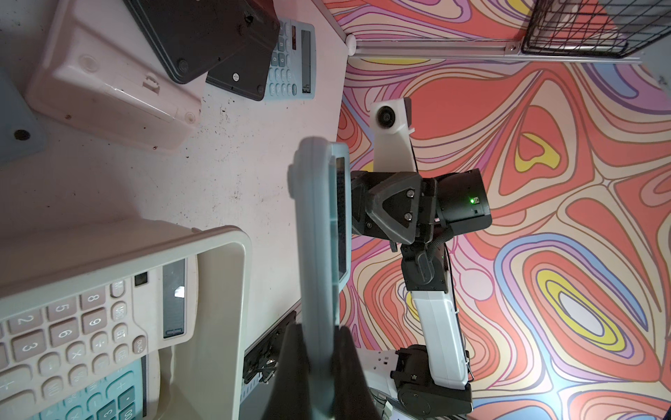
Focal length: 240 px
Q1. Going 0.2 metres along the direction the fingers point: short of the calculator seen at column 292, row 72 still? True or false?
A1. True.

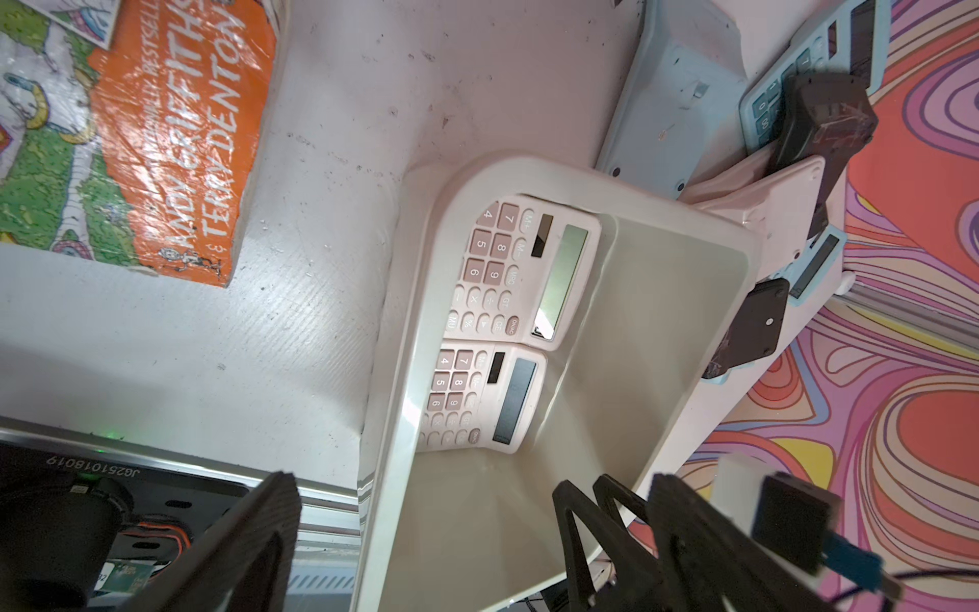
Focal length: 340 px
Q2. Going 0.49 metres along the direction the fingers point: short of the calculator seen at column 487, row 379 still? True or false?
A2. False.

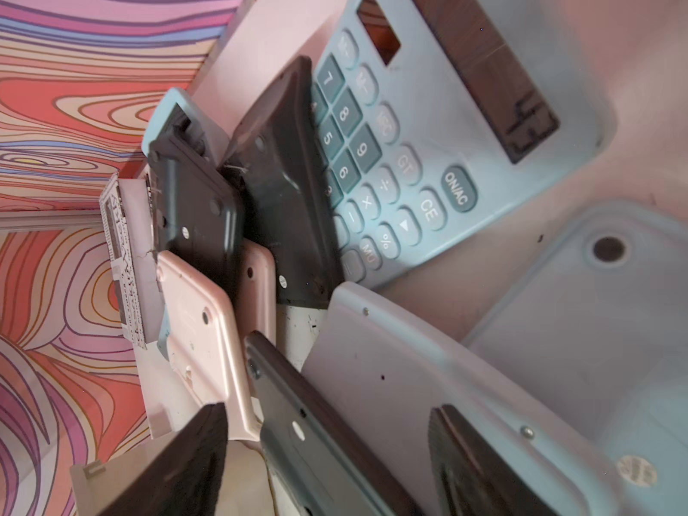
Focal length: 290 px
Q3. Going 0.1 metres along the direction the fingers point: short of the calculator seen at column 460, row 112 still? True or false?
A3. False.

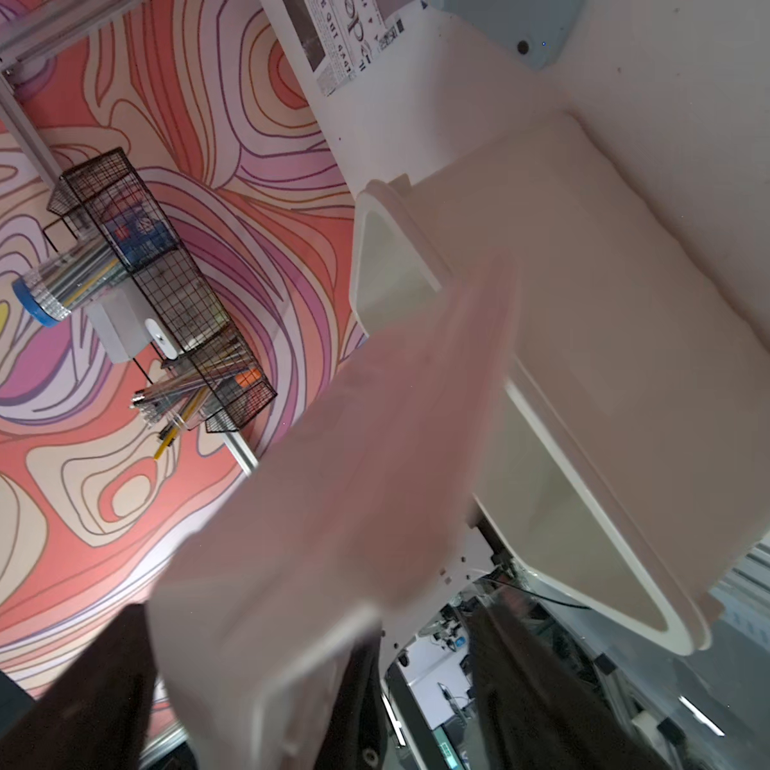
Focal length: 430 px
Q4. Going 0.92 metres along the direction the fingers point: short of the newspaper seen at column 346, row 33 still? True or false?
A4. False.

